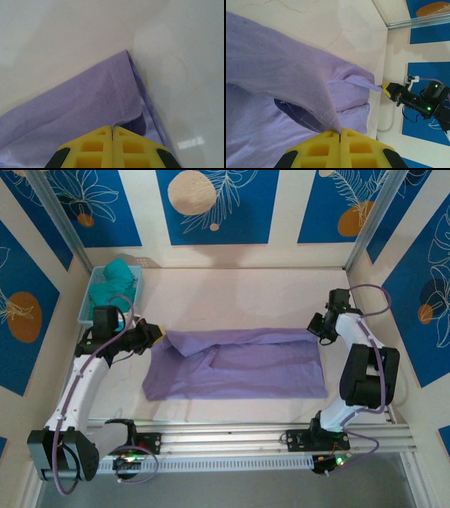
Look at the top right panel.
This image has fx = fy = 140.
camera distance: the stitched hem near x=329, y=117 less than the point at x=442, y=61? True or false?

True

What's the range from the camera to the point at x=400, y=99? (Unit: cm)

Roughly 53.0 centimetres.

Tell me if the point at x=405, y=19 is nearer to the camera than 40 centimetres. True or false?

False

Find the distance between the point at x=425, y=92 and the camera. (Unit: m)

I'd say 0.494 metres.

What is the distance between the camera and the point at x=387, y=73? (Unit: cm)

85.9 centimetres.

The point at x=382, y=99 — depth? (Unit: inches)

The camera is 33.7 inches from the point at x=382, y=99.

